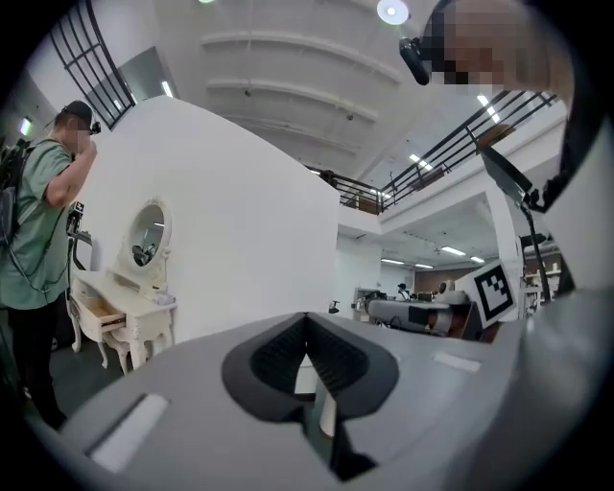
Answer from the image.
- Does the spot at <223, 204> fall at a range of less than 0.5 m from the camera? Yes or no?
= No.
- Checking: how far is the spot at <409, 246> from my camera right now? [m]
= 4.11
- How far back from the lens is the spot at <368, 284>? [m]
= 4.43
- Looking at this photo, what's the depth of the spot at <289, 275>? [m]
= 1.14
- Which one is deeper in the image, the spot at <386, 339> or the spot at <281, 207>?
= spot at <281, 207>
- Camera-to-spot at <265, 154> range? [m]
= 1.32
- how far apart the spot at <281, 207> and the spot at <409, 246>
[m]
= 4.56
